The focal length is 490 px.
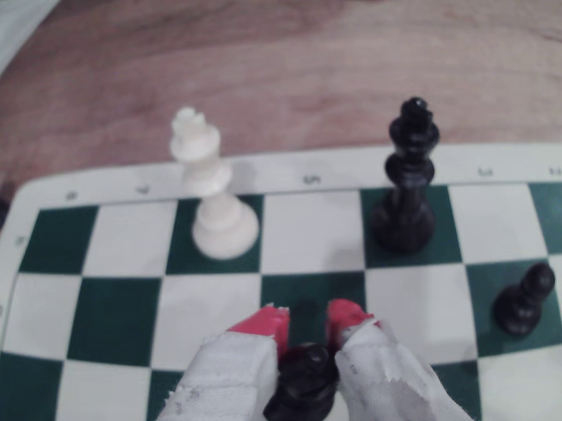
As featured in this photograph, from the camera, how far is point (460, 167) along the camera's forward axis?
195 millimetres

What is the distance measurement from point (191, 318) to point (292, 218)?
0.055 metres

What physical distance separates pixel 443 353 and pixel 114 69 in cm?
25.0

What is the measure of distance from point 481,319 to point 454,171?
70 mm

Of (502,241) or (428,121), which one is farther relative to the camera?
(502,241)

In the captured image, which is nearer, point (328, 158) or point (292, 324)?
point (292, 324)

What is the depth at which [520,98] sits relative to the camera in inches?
8.70

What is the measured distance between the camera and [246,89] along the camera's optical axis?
245 millimetres

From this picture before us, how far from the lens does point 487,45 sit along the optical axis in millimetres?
252

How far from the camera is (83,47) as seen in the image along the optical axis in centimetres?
30.9

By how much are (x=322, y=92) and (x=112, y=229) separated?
0.122 m

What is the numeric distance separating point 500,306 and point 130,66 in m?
0.247

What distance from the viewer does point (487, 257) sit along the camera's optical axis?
0.548 ft

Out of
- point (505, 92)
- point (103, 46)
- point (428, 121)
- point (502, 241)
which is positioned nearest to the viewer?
point (428, 121)

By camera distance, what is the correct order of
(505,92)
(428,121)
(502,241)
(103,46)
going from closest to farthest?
1. (428,121)
2. (502,241)
3. (505,92)
4. (103,46)

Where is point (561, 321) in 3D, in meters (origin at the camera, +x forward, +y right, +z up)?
(0.145, 0.104, -0.040)

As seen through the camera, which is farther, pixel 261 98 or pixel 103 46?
pixel 103 46

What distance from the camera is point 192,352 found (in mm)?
158

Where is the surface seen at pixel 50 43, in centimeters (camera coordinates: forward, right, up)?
(32.9, -18.9, 13.9)

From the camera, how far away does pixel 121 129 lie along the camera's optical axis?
0.783 ft

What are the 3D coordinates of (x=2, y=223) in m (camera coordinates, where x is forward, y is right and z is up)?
(0.207, -0.142, -0.006)

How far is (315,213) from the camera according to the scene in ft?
0.620

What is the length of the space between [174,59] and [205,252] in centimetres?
14.7
